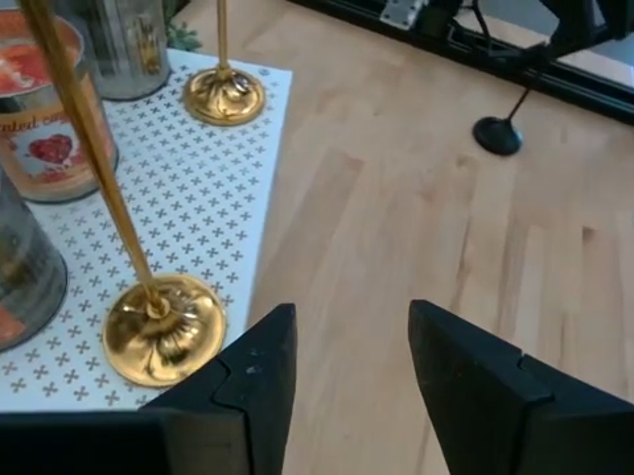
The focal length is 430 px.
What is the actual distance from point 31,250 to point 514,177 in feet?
1.796

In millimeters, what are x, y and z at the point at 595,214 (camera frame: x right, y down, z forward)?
(362, -30, 558)

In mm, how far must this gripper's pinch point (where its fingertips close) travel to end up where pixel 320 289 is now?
323

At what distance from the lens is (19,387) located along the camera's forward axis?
21.7 cm

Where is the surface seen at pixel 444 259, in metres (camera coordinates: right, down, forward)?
(0.142, 0.024, 0.477)

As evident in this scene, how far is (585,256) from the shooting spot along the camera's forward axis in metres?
0.515

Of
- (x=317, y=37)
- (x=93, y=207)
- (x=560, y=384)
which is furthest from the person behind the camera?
(x=317, y=37)

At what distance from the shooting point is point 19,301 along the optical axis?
204 mm

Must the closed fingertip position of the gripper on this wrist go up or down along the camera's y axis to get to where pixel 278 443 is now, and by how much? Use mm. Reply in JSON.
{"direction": "down", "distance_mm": 19}

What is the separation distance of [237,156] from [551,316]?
37.1 cm

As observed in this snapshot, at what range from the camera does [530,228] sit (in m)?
0.524

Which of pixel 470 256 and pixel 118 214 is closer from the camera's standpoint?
pixel 118 214

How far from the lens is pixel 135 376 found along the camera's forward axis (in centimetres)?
22.2

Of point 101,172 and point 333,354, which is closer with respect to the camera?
point 101,172

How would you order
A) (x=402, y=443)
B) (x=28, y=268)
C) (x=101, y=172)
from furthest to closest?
1. (x=402, y=443)
2. (x=28, y=268)
3. (x=101, y=172)

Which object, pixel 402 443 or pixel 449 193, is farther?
pixel 449 193

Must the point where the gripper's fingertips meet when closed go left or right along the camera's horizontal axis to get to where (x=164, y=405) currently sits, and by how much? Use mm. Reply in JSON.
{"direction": "left", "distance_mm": 30}

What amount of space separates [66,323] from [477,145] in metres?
0.534

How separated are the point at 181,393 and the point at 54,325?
8.55 inches

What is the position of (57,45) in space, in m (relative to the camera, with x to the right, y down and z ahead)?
(-0.059, -0.044, 0.096)

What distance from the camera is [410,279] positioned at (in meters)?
0.455

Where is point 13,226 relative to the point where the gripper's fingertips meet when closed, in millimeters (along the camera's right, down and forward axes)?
(-143, -25, 77)

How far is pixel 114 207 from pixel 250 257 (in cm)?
14.1

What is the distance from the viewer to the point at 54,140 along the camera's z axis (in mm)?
236

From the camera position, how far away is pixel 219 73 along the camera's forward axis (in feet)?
1.088

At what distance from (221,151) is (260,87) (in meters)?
0.074

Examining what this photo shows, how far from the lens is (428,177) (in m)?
0.540
